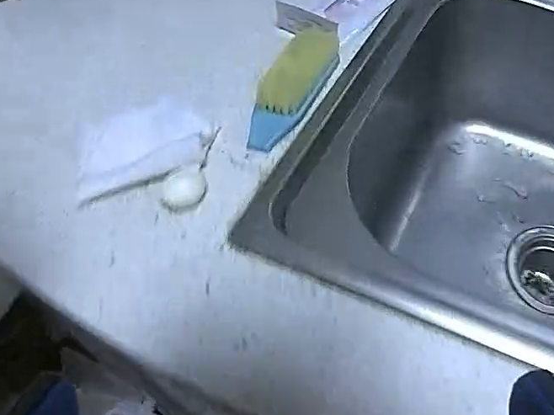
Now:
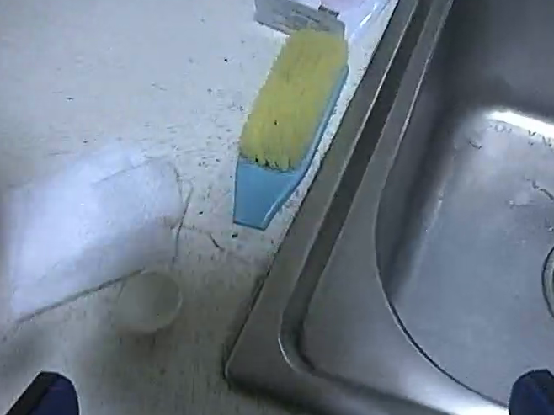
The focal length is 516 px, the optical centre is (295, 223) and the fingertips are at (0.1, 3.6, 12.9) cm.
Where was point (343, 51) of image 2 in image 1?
[337, 45]
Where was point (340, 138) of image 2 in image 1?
[328, 98]
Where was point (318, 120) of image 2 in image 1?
[313, 86]
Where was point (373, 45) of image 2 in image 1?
[360, 44]
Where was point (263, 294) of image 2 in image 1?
[262, 190]
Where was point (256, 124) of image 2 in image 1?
[267, 84]
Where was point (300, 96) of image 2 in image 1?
[301, 67]
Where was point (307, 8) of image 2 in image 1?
[314, 16]
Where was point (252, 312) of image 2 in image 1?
[252, 201]
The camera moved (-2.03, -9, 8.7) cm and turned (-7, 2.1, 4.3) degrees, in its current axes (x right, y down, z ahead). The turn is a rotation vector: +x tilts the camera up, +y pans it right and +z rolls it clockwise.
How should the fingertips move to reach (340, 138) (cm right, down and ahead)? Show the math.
In image 1: (328, 98)
Lens distortion: small
With the camera's turn undone = (328, 98) rotated by (7, -2.1, -4.3) degrees = (298, 28)
Parallax in y = 28 - 138 = -110 px
Pixels from centre = 28 - 223 = -195 px
Depth = (focal length * move down - pixels from centre * move ahead) / parallax = (516 * (-9) - (-195) * 8.7) / (-110) = (-4644 - (-1696.5)) / (-110) = -2947.5 / (-110) = 26.8 cm
Right of the camera = (x - centre x) * depth / focal length = (340 - 295) * 26.8 / 516 = 2.3 cm
Down from the camera = (y - centre y) * depth / focal length = (138 - 223) * 26.8 / 516 = -4.4 cm
Offset = (right, down, depth) - fingertips = (2.3, -4.4, 26.8) - (0.1, 3.6, 12.9) = (2.2, -8.0, 13.9) cm
Between the fingers? no
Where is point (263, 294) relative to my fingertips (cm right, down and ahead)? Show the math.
In image 1: (262, 190)
Lens distortion: small
With the camera's turn undone = (262, 190) rotated by (7, -2.1, -4.3) degrees = (237, 129)
Parallax in y = 129 - 294 = -165 px
Pixels from centre = 129 - 223 = -94 px
Depth = (focal length * move down - pixels from centre * move ahead) / parallax = (516 * (-9) - (-94) * 8.7) / (-165) = (-4644 - (-817.8)) / (-165) = -3826.2 / (-165) = 23.2 cm
Right of the camera = (x - centre x) * depth / focal length = (263 - 295) * 23.2 / 516 = -1.4 cm
Down from the camera = (y - centre y) * depth / focal length = (294 - 223) * 23.2 / 516 = 3.2 cm
Offset = (right, down, depth) - fingertips = (-1.4, 3.2, 23.2) - (0.1, 3.6, 12.9) = (-1.5, -0.4, 10.3) cm
Between the fingers? no
